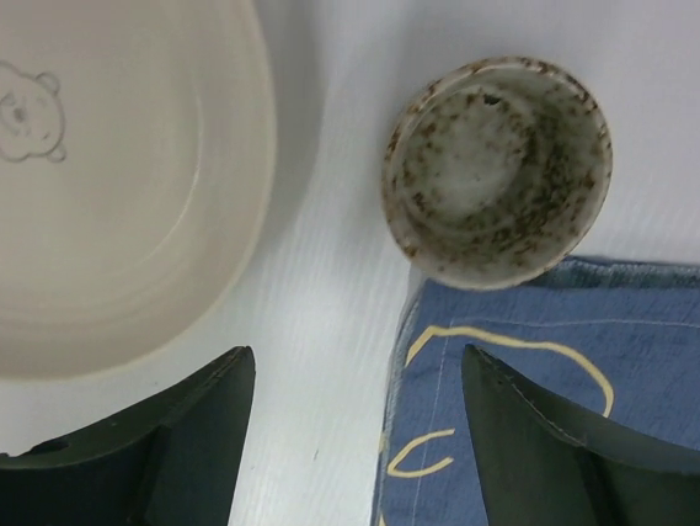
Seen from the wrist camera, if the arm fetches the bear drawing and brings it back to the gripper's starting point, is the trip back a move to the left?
no
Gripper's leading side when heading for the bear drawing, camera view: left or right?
left
